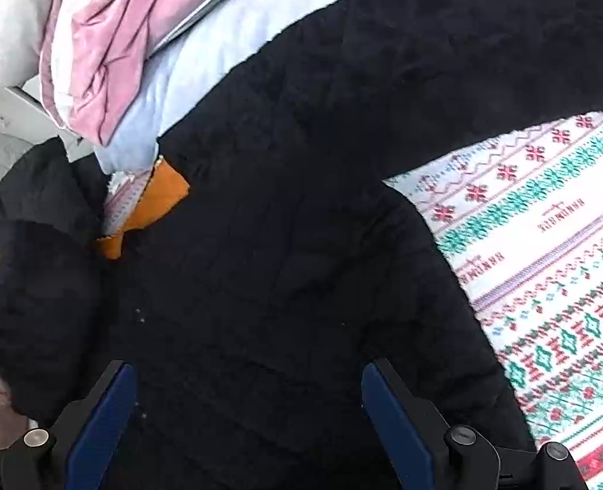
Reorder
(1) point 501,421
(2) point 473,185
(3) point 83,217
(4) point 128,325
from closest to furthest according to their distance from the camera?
(1) point 501,421
(2) point 473,185
(4) point 128,325
(3) point 83,217

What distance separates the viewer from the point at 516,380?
6.62 inches

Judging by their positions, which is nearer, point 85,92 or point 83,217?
point 85,92

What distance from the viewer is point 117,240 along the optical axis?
436mm

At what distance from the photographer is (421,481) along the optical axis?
66 mm

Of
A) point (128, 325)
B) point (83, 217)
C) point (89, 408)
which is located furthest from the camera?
point (83, 217)

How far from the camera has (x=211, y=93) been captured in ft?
1.117

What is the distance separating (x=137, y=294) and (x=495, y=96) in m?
0.376

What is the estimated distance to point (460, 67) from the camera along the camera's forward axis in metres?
0.237

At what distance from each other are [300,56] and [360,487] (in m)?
0.330

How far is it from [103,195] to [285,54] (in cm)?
43.5

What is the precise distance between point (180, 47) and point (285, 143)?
0.179m

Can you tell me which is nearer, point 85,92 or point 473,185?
point 473,185

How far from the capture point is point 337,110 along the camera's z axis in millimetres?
289

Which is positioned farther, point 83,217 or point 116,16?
point 83,217

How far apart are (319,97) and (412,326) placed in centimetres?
20.3

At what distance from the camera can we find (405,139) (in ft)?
0.867

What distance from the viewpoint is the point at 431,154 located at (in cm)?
25.5

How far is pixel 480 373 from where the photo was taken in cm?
17.3

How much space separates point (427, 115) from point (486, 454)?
0.246 metres

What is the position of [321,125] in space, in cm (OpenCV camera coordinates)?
(1.9, -10.3, 29.8)

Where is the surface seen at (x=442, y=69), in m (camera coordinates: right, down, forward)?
(0.116, -0.138, 0.244)

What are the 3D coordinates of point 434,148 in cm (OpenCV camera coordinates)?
(10.3, -7.3, 25.3)
